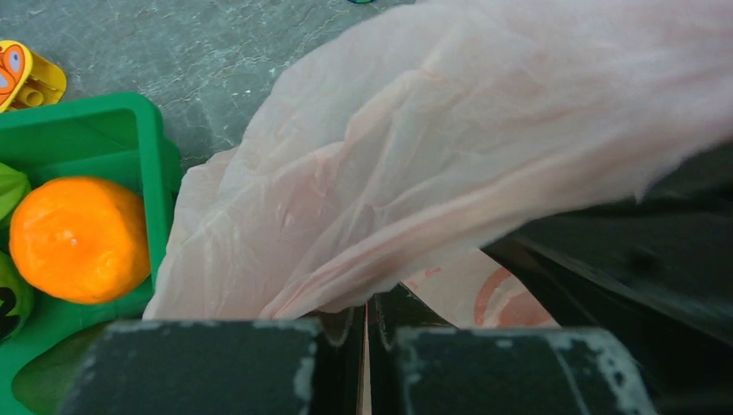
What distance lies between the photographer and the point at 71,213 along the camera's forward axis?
225 millimetres

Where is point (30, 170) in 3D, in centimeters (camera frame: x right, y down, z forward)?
(-25.8, -2.9, 28.0)

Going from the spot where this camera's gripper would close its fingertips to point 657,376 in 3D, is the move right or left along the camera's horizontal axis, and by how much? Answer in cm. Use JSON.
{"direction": "right", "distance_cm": 7.2}

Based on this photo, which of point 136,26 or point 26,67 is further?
point 136,26

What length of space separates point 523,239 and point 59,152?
0.317 meters

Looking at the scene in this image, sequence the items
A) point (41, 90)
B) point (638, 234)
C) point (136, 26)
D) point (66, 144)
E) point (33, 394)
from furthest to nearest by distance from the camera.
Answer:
1. point (136, 26)
2. point (41, 90)
3. point (66, 144)
4. point (33, 394)
5. point (638, 234)

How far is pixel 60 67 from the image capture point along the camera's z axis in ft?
0.985

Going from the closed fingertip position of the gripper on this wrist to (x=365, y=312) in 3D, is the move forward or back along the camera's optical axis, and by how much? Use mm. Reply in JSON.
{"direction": "back", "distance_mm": 63}

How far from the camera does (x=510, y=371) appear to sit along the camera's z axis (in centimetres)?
3.1

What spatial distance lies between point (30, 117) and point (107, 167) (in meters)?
0.060

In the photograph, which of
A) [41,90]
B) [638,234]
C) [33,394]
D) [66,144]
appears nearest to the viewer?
[638,234]

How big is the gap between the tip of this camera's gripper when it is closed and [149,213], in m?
0.152

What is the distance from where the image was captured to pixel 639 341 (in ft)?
0.314

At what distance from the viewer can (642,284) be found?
7.0 cm

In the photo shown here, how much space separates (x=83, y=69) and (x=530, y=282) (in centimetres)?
36.4

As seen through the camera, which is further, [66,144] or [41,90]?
[41,90]

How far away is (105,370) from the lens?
0.100 feet

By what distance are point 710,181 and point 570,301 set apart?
0.180ft

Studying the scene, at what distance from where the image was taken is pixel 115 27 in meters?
0.307

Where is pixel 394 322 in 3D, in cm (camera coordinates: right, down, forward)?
(0.4, 2.3, 7.7)

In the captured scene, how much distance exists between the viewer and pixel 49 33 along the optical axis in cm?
30.5

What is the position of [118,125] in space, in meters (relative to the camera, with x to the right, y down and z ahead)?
(-0.171, -0.056, 0.250)

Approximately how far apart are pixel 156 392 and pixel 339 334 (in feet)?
0.131

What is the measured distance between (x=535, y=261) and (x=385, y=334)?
0.068m

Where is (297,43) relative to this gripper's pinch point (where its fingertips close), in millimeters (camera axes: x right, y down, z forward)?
(-60, -155, 159)

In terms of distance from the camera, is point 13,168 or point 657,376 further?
point 13,168

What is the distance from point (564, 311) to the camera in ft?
0.398
